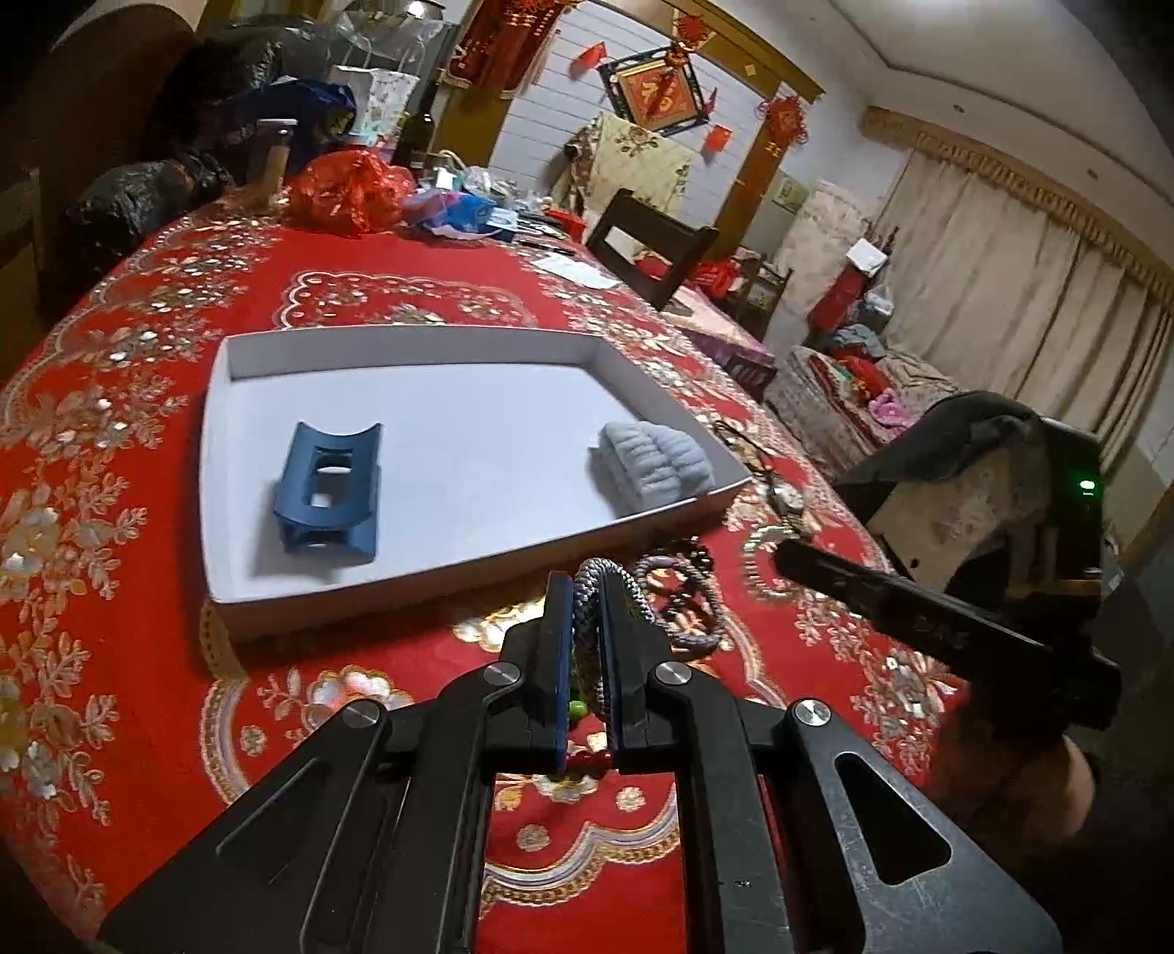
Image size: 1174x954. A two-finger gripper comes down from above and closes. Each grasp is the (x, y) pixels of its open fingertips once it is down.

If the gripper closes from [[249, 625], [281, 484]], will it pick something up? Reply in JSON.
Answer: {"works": false, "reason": "finger_hits_object"}

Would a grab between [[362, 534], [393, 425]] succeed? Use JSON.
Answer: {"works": false, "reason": "finger_hits_object"}

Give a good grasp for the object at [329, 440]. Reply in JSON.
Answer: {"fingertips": [[268, 496], [397, 506]]}

